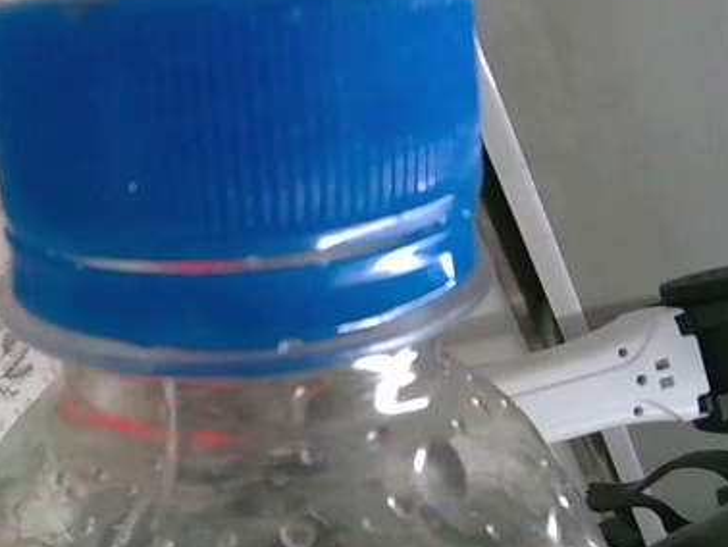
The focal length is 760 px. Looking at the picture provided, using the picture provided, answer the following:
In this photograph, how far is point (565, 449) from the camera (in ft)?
3.18

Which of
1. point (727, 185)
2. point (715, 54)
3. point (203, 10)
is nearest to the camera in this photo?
point (203, 10)

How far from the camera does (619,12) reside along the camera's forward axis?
640mm

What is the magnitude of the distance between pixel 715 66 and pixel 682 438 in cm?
45.2

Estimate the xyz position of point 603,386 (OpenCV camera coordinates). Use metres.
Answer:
(0.131, 0.063, 0.437)

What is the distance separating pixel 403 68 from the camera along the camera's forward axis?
5.8 centimetres

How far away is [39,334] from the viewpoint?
6.2cm

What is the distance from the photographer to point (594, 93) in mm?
685

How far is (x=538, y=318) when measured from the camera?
857 millimetres

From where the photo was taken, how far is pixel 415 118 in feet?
0.20

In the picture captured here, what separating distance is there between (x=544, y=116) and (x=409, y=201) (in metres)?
0.68

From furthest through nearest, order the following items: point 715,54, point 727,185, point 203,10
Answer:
point 727,185 > point 715,54 > point 203,10

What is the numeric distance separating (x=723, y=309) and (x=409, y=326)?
420 mm

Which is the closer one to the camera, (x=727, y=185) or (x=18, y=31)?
(x=18, y=31)

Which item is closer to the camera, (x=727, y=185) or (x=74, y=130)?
(x=74, y=130)

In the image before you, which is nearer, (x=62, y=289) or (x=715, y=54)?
(x=62, y=289)

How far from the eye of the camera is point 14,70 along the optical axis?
56mm

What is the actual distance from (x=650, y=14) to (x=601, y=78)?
0.197 ft

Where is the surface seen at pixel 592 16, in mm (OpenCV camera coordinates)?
(181, -206, 645)

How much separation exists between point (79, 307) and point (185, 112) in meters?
0.02

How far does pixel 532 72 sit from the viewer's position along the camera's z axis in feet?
2.23

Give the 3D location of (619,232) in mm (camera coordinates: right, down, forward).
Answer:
(243, -39, 769)
